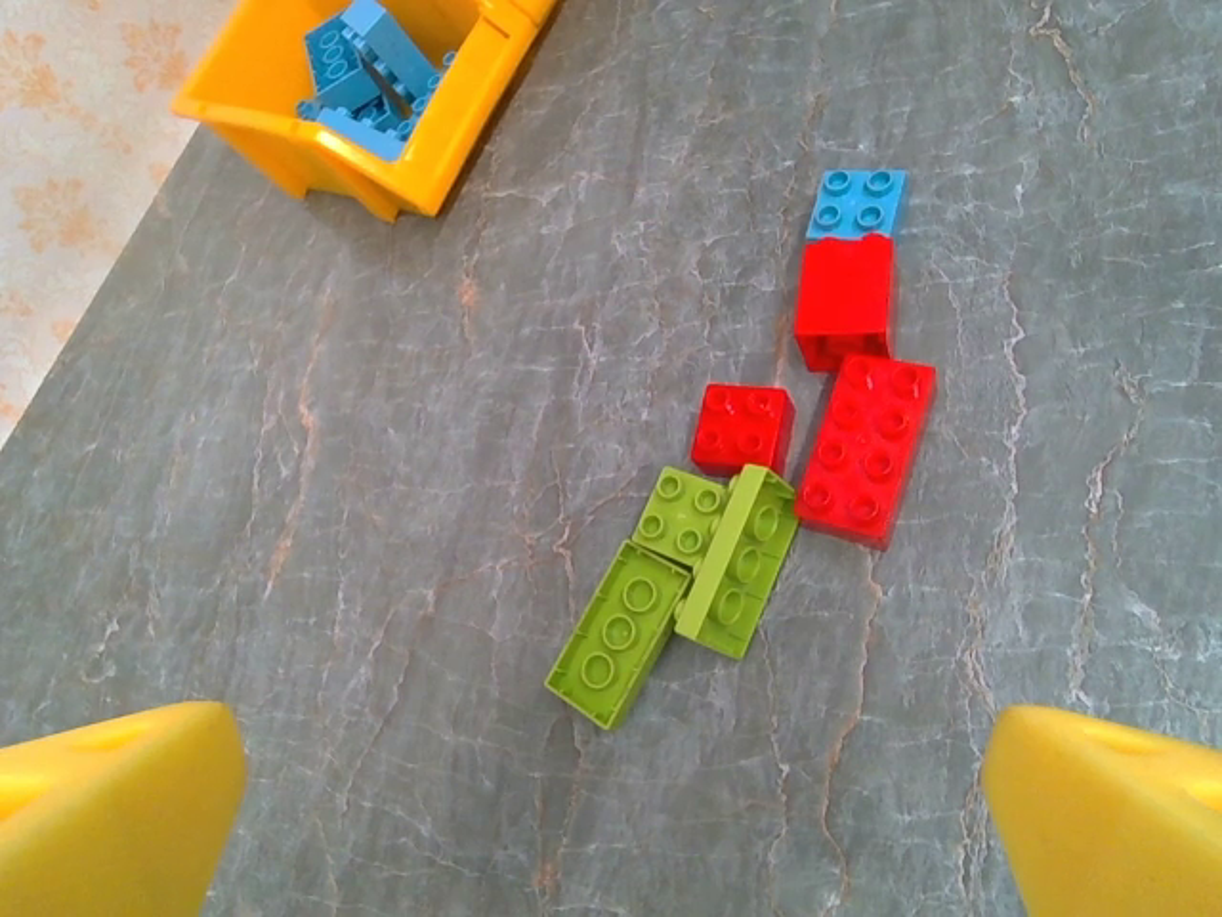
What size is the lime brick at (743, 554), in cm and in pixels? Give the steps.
Real size ~ 6.3 cm
Edges: (706, 644), (776, 477)
Apparent size = sqrt((776 - 706)**2 + (644 - 477)**2) = 181 px
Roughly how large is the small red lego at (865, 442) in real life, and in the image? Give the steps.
Real size ~ 6.4 cm
Edges: (837, 535), (891, 361)
Apparent size = sqrt((891 - 837)**2 + (535 - 361)**2) = 182 px
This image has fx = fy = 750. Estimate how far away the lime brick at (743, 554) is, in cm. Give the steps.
Depth = focal length * real size / apparent size = 750 * 6.3 / 181 = 26.1 cm
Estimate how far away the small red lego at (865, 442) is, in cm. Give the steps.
Depth = focal length * real size / apparent size = 750 * 6.4 / 182 = 26.4 cm
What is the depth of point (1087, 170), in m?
0.28
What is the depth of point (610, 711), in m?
0.27
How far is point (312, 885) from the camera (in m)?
0.31
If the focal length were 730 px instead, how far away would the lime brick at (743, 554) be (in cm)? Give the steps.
Depth = focal length * real size / apparent size = 730 * 6.3 / 181 = 25.4 cm
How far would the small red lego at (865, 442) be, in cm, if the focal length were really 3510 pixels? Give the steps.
Depth = focal length * real size / apparent size = 3510 * 6.4 / 182 = 123.4 cm
